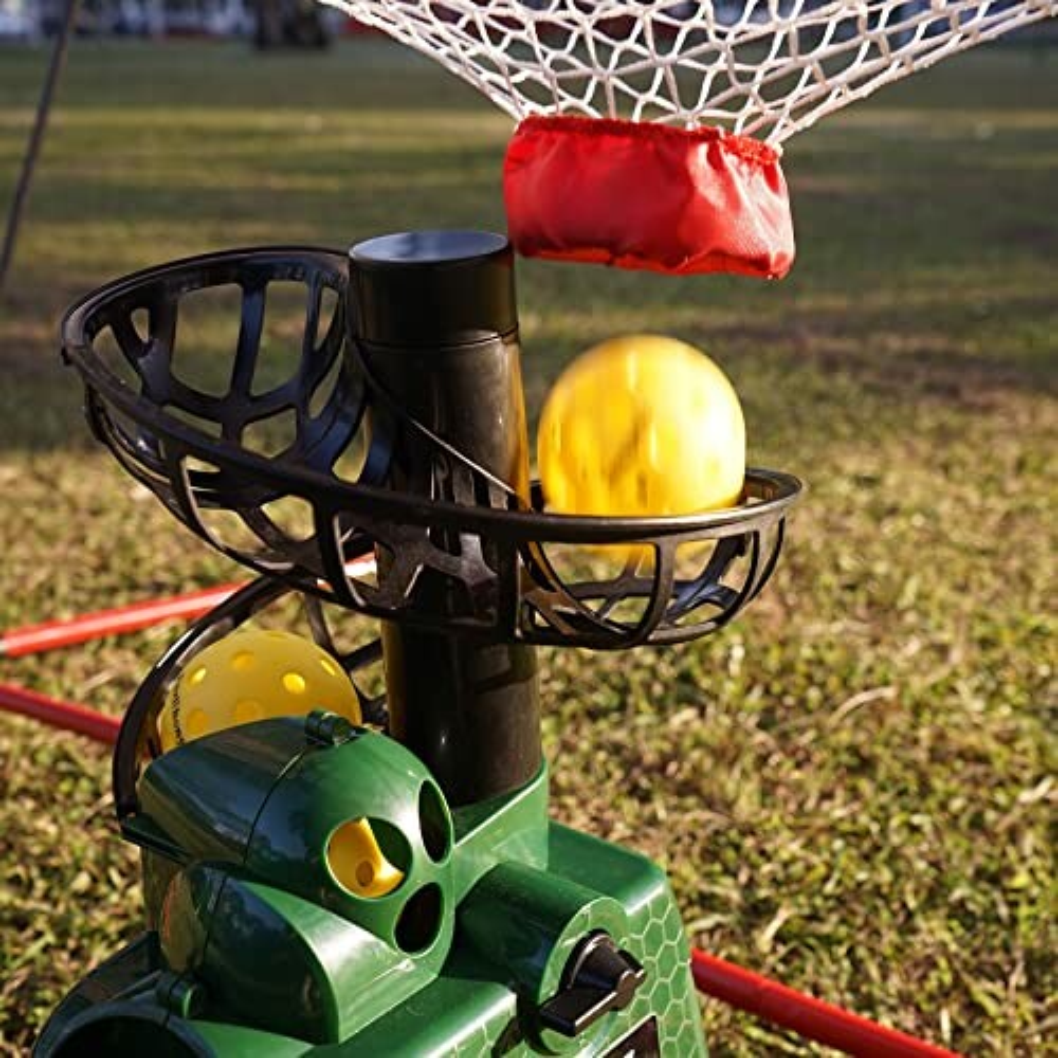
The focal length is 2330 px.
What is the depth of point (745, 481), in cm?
86.8
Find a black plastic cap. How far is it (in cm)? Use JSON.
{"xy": [432, 288], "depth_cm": 81.3}
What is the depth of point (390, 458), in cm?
83.7
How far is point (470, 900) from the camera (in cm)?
84.9
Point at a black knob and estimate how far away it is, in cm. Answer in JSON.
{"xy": [593, 987], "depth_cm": 82.8}
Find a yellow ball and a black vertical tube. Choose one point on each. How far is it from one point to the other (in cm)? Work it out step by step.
Yellow ball: pixel (642, 432), depth ≈ 81.7 cm
Black vertical tube: pixel (481, 417), depth ≈ 83.4 cm
Offset across the image ≈ 5.7 cm
Depth offset = 83.4 - 81.7 = 1.7 cm
Straight-line distance = √(offset across the image² + depth offset²) = √(5.7² + 1.7²) = 5.9 cm
